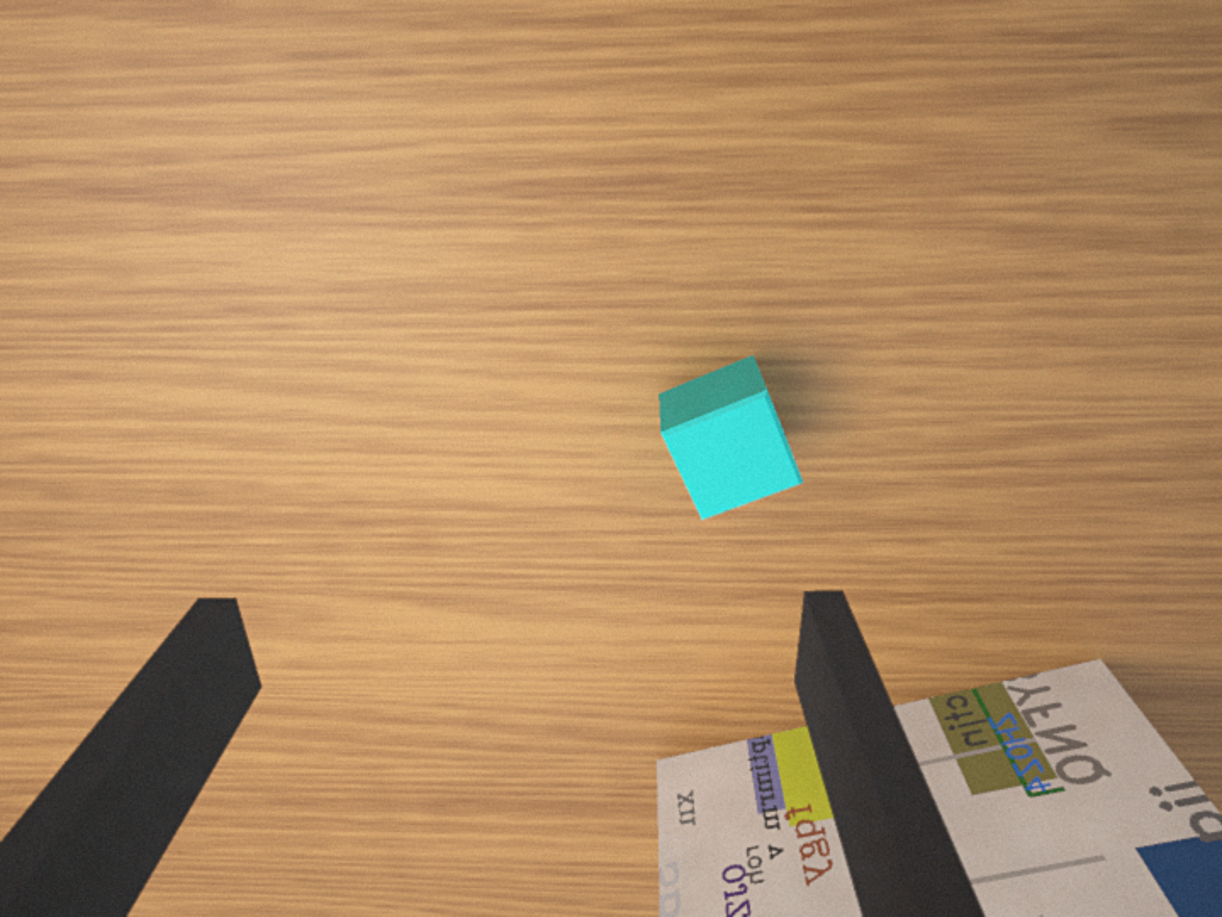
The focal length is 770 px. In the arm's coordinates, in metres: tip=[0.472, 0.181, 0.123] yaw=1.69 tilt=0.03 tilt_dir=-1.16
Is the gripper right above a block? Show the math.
Block: pixel (727, 438)
Spot straight below the gripper: (589, 325)
Gap right in the image ≈ 0.033 m
Gap up in the image ≈ -0.019 m
Image right, in the arm's axes = (cos(yaw), sin(yaw)) = (cos(1.69), sin(1.69)) = (-0.119, 0.993)
Image up, in the arm's axes = (-sin(yaw), cos(yaw)) = (-0.993, -0.119)
Move = gap right × image right + gap up × image up = 0.033 × (-0.119, 0.993) + (-0.019) × (-0.993, -0.119) = (0.015, 0.035) m
New position = tip + move = (0.472, 0.181) + (0.015, 0.035) = (0.487, 0.216) m
Length of the move = √(0.015² + 0.035²) = 0.038 m
Lined up (within 0.02 m)? 0.038 ≥ 0.02, so no
